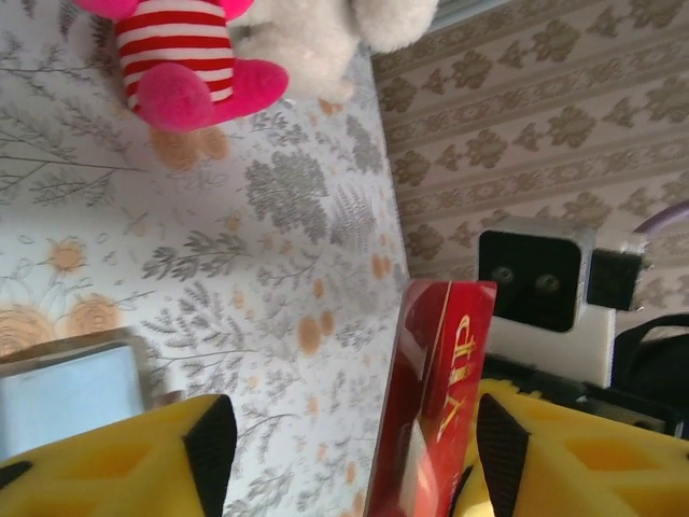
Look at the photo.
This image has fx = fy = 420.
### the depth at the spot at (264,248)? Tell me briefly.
Around 37.9 cm.

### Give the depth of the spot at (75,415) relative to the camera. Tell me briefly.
Roughly 20.2 cm.

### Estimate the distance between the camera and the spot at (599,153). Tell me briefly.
Close to 64.5 cm.

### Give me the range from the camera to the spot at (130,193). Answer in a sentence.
Its depth is about 26.4 cm.

